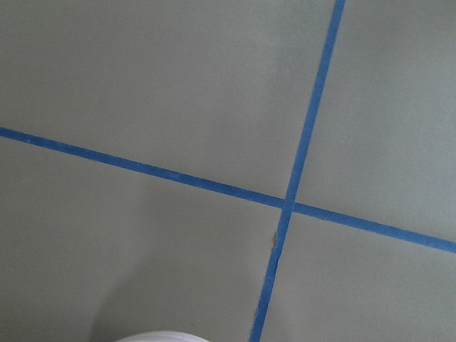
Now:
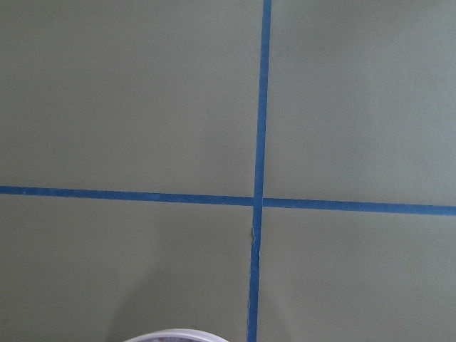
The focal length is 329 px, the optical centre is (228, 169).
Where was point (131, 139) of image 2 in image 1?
[159, 105]
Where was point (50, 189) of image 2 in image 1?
[58, 143]
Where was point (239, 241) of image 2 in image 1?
[259, 244]
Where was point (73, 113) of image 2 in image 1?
[96, 61]
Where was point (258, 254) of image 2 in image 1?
[277, 262]
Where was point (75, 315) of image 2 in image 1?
[66, 286]
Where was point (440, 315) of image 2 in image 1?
out of view
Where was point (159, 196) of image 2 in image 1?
[179, 176]
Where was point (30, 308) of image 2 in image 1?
[17, 268]
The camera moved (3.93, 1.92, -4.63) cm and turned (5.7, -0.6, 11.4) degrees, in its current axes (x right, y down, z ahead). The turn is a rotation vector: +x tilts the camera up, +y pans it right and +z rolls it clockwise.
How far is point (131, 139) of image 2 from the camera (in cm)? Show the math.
Match in image 1: (159, 105)
Lens distortion: small
Corrected for the turn = (159, 105) rotated by (-5.7, 0.6, -11.4) degrees = (155, 153)
Disparity in x = 155 - 131 = 24 px
Pixels from centre = 155 - 228 = -73 px
Depth = (focal length × move right - pixels from centre × move ahead) / disparity = (329 × 3.93 - (-73) × (-4.63)) / 24 = (1292.97 - 337.99) / 24 = 954.98 / 24 = 39.8 cm
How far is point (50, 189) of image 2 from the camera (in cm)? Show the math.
Match in image 1: (58, 143)
Lens distortion: small
Corrected for the turn = (58, 143) rotated by (-5.7, 0.6, -11.4) degrees = (63, 209)
Disparity in y = 209 - 189 = 20 px
Pixels from centre = 209 - 169 = 40 px
Depth = (focal length × move down - pixels from centre × move ahead) / disparity = (329 × 1.92 - 40 × (-4.63)) / 20 = (631.68 - (-185.2)) / 20 = 816.88 / 20 = 40.8 cm
